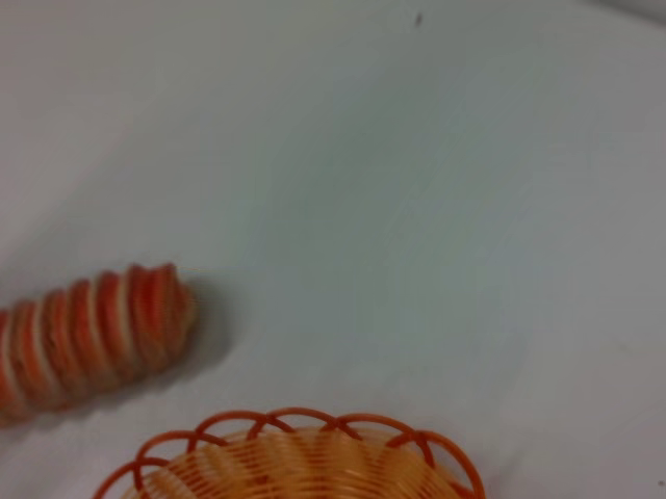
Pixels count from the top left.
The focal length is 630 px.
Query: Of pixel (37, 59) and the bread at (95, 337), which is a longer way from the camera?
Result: pixel (37, 59)
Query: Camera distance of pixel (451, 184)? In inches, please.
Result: about 14.0 inches
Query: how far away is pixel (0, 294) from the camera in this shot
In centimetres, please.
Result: about 39.8 centimetres
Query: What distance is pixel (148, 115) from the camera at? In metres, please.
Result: about 0.441 metres
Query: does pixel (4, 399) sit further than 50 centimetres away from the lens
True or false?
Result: false
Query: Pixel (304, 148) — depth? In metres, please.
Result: about 0.393 metres
